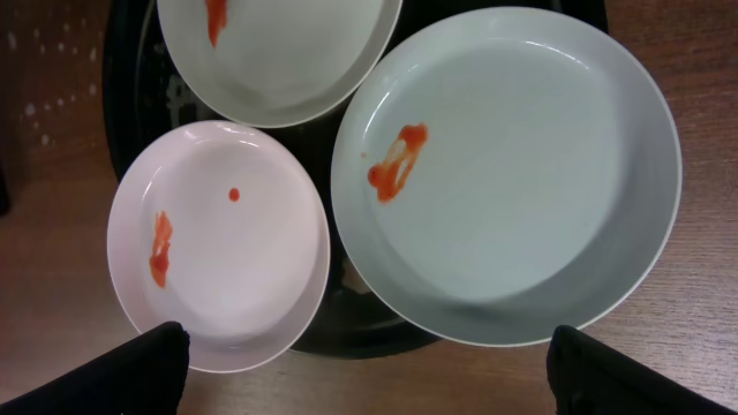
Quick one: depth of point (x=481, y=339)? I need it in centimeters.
22.5 centimeters

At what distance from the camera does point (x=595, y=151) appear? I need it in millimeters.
201 millimeters

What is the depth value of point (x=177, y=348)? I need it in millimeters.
91 millimeters

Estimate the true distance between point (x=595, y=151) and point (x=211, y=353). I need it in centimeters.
29.9 centimeters

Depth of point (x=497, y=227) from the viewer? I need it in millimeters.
232 millimeters

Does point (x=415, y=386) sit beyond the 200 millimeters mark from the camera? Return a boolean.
true

